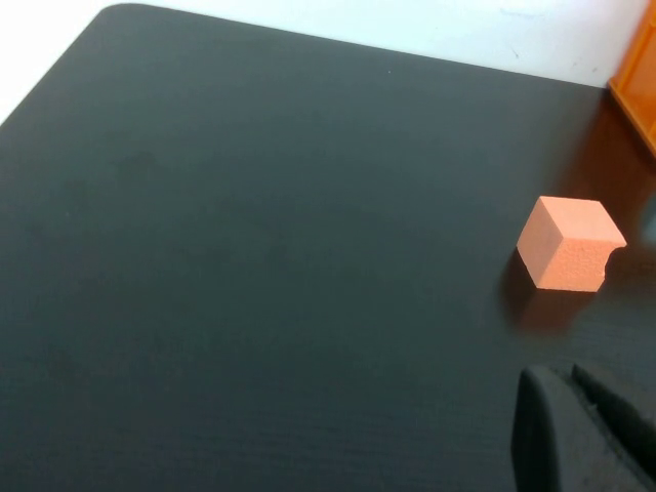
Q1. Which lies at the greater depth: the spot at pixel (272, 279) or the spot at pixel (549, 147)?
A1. The spot at pixel (549, 147).

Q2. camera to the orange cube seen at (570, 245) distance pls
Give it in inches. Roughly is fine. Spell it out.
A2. Thirteen inches.

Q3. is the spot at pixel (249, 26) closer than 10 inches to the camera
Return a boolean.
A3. False

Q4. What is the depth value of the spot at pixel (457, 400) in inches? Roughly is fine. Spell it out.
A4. Eleven inches.

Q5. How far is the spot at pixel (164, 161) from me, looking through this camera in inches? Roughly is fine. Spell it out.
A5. Fifteen inches.

